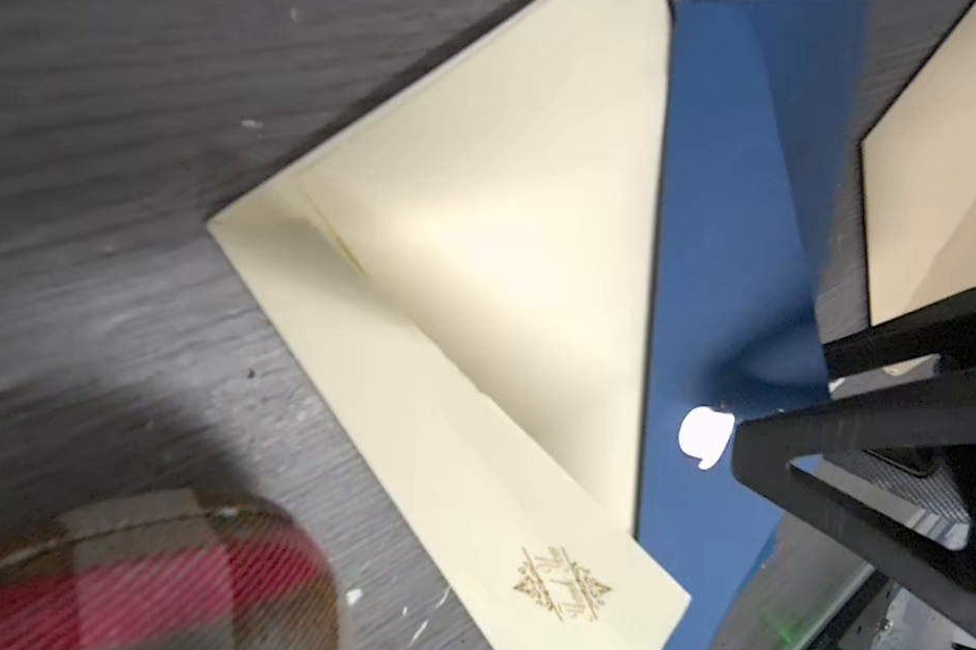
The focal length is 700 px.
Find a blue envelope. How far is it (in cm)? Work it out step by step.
Position in the image: (770, 54)
Endpoints: (649, 345), (822, 358)
Size in pixels = sqrt((822 - 649)^2 + (358 - 345)^2) = 173 px
Actual size ≈ 5.1 cm
Depth = focal length * actual size / size in pixels = 700 * 5.1 / 173 = 20.6 cm
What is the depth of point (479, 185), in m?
0.139
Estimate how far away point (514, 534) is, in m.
0.156
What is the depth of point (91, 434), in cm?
10.7
